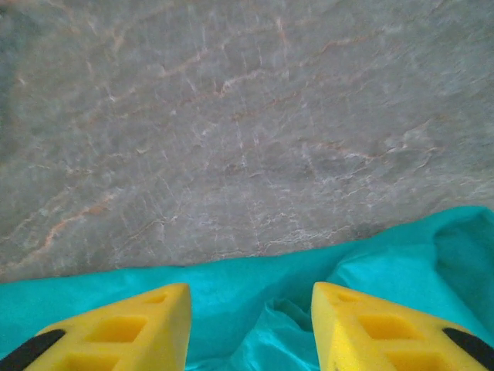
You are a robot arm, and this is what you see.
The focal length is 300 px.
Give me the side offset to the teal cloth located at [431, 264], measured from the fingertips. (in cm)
7.6 centimetres to the right, approximately.
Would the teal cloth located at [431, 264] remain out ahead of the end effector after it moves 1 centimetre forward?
Yes.
